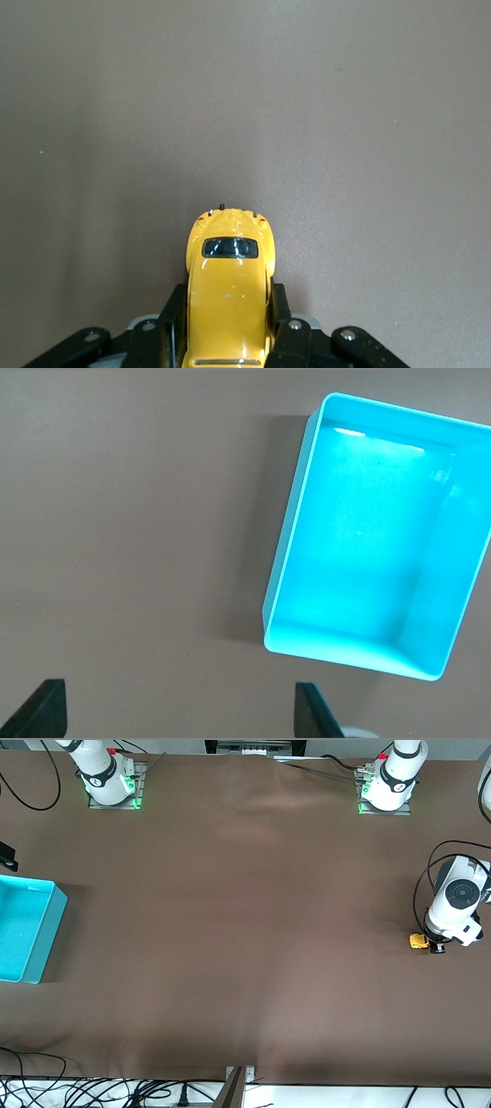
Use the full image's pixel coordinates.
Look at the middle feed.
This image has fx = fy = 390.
Figure out whether the empty bin at (287,548) lies left or right of the hand.
=> To center on the empty bin at (287,548), the arm must translate right.
My camera shows the empty bin at (287,548); should I move up or down in this frame to point straight at it?
=> To be aimed dead at the empty bin at (287,548), I should move in my camera view up.
What depth would a depth sensor at the camera report for the empty bin at (287,548), in inches?
=> From where the picture was taken, the empty bin at (287,548) is about 19.0 in away.
